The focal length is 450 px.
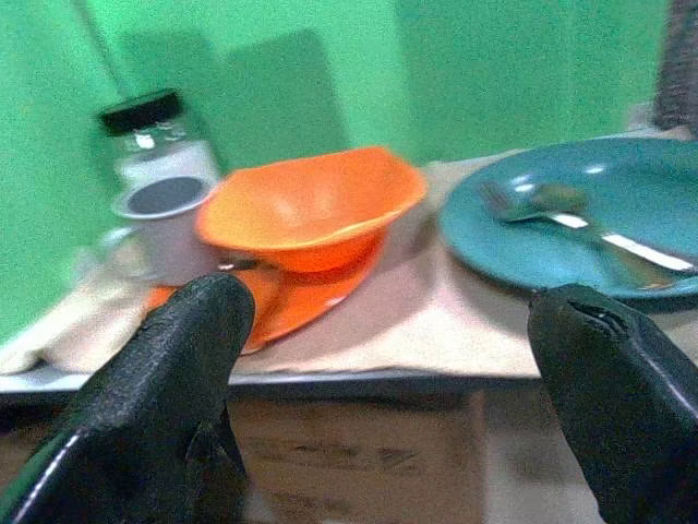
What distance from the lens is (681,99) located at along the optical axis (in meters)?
0.440

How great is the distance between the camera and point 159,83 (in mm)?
518

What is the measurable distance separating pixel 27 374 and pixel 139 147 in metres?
0.246

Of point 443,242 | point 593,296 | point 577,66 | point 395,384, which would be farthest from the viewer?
point 577,66

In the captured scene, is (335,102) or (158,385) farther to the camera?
(335,102)

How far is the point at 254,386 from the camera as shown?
0.304 metres

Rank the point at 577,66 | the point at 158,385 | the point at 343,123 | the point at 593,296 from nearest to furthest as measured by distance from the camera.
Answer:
1. the point at 158,385
2. the point at 593,296
3. the point at 577,66
4. the point at 343,123

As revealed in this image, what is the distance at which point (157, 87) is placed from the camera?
522 mm

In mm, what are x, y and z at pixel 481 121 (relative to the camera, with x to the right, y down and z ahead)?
(142, -156, 488)

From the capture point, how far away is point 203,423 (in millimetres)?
73

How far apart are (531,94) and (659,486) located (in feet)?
1.559

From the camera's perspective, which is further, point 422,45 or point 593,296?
point 422,45

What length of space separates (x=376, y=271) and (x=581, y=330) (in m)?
0.290

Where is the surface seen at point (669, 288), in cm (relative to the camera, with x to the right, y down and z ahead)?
(18.1, 1.5, 25.2)

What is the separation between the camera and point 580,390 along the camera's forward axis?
7.8cm

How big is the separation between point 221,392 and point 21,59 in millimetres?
507

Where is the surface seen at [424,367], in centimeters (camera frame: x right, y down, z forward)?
(4.5, 6.5, 27.8)

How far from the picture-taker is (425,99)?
485 mm

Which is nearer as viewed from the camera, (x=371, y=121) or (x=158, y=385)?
(x=158, y=385)

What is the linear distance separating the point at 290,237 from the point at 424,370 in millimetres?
189

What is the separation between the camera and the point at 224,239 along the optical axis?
342mm

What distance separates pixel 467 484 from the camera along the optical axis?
56.1 centimetres

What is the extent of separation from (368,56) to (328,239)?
0.906 ft
